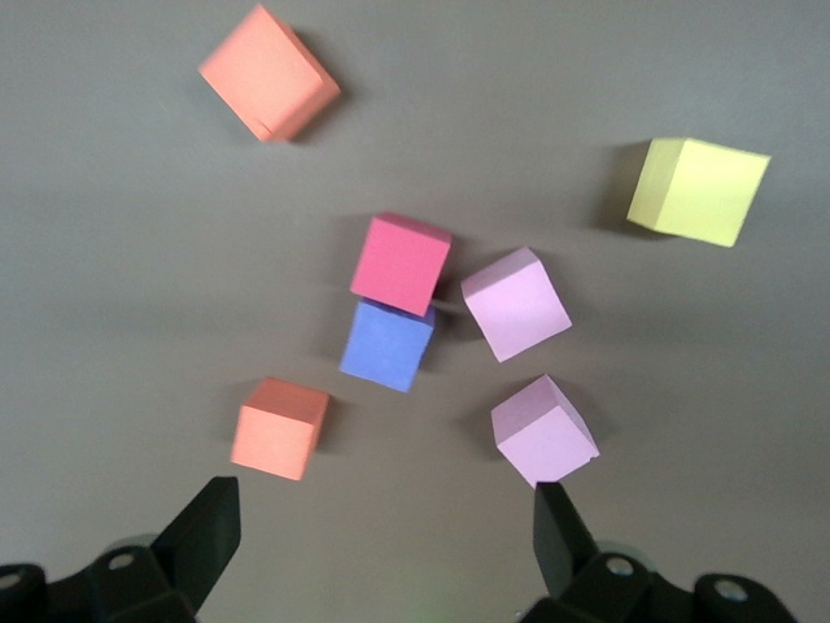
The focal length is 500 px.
### If the small matte yellow cube @ (x=695, y=191) and the red block @ (x=280, y=418) are sorted by x with reverse=False, which ends up last, the small matte yellow cube @ (x=695, y=191) or the red block @ (x=280, y=418)?
the small matte yellow cube

### Panning which way, right or left, would bring the red block @ (x=280, y=418) through the centre of the view before it exits?
left

### If the small matte yellow cube @ (x=695, y=191) were nudged slightly to the left from the camera's view, would the small matte yellow cube @ (x=695, y=191) and the pink block @ (x=514, y=304) end up closer together or further apart?
closer together

